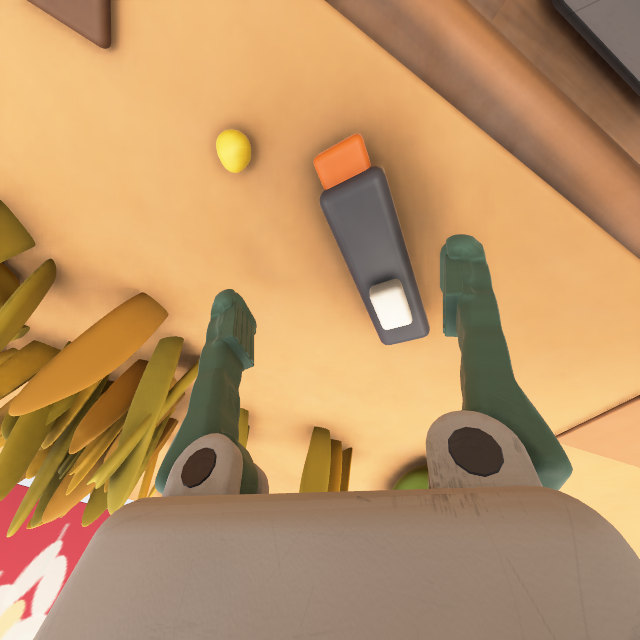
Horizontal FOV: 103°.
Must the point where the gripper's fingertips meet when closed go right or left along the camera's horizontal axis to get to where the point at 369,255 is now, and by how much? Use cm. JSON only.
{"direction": "right", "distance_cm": 1.8}

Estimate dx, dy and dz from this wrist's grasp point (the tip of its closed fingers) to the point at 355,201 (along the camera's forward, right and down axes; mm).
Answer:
(-14, 8, -39)

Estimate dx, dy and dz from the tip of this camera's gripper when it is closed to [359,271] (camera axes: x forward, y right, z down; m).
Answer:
(0.008, 0.014, -0.010)

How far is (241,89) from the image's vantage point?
4.80 inches

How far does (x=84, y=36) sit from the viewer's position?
11.3 cm

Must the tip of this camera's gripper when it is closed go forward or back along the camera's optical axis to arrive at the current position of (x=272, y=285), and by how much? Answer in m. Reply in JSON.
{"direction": "forward", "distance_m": 0.056}

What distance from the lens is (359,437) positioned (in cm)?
31.6

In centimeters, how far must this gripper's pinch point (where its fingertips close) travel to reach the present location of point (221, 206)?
9.2

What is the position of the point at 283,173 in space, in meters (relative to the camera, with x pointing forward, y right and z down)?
(0.142, -0.021, -0.082)

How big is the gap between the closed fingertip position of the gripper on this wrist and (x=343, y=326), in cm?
7.6

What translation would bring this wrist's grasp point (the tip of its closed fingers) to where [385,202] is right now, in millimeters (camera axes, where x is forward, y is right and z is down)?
(-15, 22, -38)

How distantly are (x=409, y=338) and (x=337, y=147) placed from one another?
117mm

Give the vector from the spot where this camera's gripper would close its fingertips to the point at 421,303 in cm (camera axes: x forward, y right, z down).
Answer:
(1.9, 5.3, 0.7)

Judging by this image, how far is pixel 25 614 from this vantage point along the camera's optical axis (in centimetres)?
69.8

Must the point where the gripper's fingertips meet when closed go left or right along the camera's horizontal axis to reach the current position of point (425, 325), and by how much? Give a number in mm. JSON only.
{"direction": "right", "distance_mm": 59}

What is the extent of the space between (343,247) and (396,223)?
2.9cm

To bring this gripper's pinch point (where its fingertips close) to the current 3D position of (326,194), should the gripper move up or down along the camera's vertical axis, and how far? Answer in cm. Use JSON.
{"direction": "up", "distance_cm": 4.3}

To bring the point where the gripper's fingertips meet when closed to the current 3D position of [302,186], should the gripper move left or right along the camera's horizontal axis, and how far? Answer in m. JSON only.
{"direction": "left", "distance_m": 0.019}

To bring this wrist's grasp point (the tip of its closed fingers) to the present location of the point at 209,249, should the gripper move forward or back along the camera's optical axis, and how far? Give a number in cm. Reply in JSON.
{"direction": "forward", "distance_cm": 4.5}
